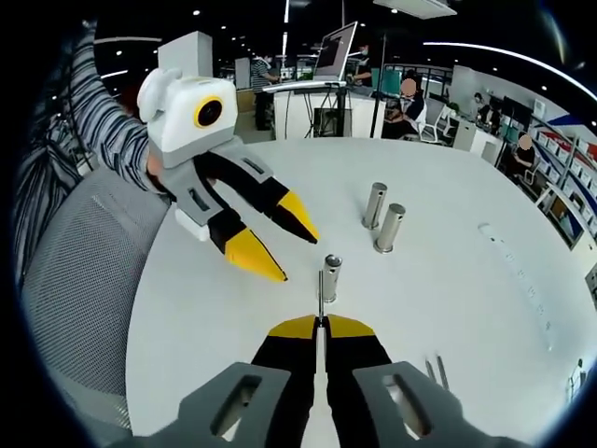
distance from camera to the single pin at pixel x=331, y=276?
It's about 6.1 in away.

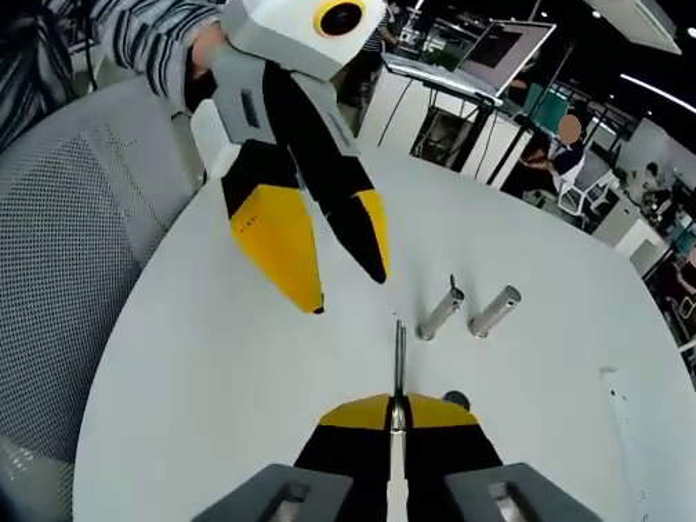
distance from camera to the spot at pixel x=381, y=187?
It's about 16.9 in away.

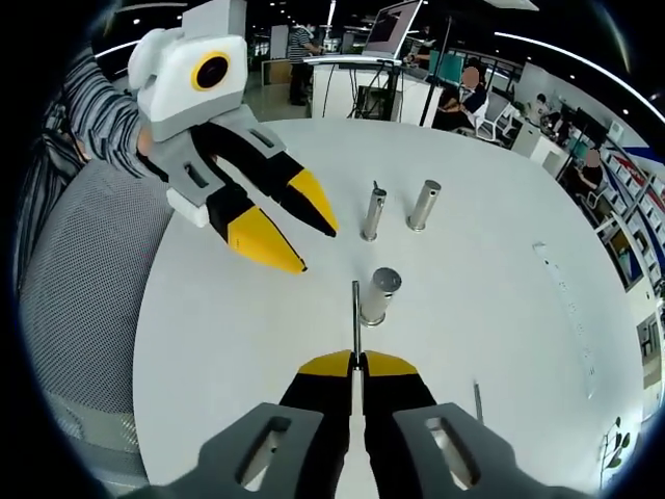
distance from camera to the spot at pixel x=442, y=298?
It's about 8.2 in away.

